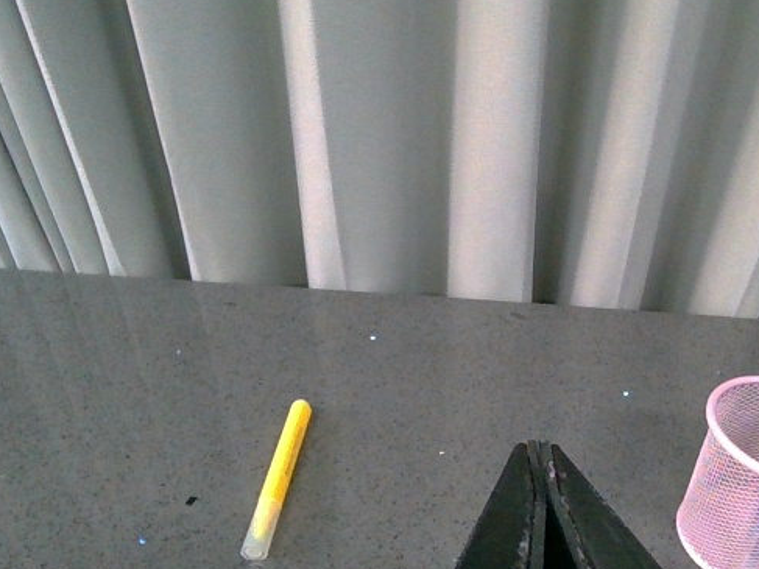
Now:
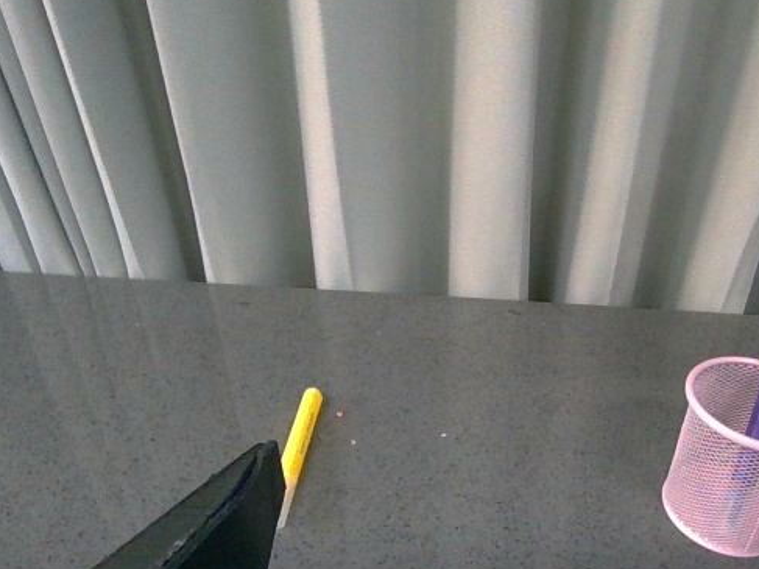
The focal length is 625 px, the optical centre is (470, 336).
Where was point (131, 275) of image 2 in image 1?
[112, 272]
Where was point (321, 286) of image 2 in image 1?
[313, 285]
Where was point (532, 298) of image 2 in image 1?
[536, 300]
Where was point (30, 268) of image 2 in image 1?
[4, 264]
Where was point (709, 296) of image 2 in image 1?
[724, 298]
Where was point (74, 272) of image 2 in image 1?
[51, 268]
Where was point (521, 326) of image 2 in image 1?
[524, 331]
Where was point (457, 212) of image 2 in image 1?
[457, 209]
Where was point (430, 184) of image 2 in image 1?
[429, 179]
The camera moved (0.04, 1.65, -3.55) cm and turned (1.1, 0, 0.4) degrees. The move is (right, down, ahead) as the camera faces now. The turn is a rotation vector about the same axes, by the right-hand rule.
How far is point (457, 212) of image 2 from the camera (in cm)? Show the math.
Match in image 1: (457, 209)
Lens distortion: small
With the camera's turn undone = (457, 209) rotated by (-1.1, 0, -0.4) degrees = (456, 222)
Shift in y = 222 - 212 = 10 px
Pixels from centre = 222 - 336 = -114 px
Depth = (focal length * move down - pixels from centre * move ahead) / shift = (625 * 1.65 - (-114) * (-3.55)) / 10 = (1031.25 - 404.7) / 10 = 626.55 / 10 = 62.7 cm
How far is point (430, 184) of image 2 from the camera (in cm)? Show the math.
Match in image 1: (429, 179)
Lens distortion: small
With the camera's turn undone = (429, 179) rotated by (-1.1, 0, -0.4) degrees = (428, 192)
Shift in y = 192 - 184 = 8 px, too small to triangulate
Depth ≈ 64.2 cm
